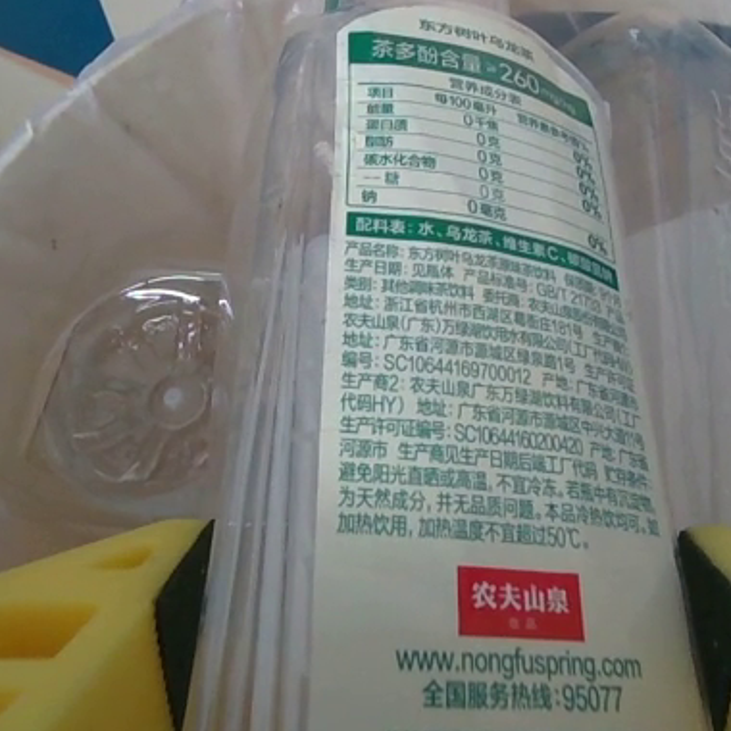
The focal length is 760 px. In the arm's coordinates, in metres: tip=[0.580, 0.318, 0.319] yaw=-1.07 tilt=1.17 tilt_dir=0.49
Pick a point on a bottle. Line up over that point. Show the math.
Bottle: pixel (445, 549)
Spot straight below the gripper: (449, 558)
Error right in the picture ≈ -0.001 m
Error up in the picture ≈ -0.008 m
Picture right, in the arm's axes = (cos(yaw), sin(yaw)) = (cos(-1.07), sin(-1.07)) = (0.480, -0.877)
Picture up, in the arm's axes = (-sin(yaw), cos(yaw)) = (0.877, 0.480)
Move = error right × picture right + error up × picture up = -0.001 × (0.480, -0.877) + (-0.008) × (0.877, 0.480) = (-0.007, -0.003) m
New position = tip + move = (0.580, 0.318) + (-0.007, -0.003) = (0.573, 0.315) m
Distance to move = √((-0.007)² + (-0.003)²) = 0.008 m
Already lined up (within 0.02 m)? 0.008 < 0.02, so yes
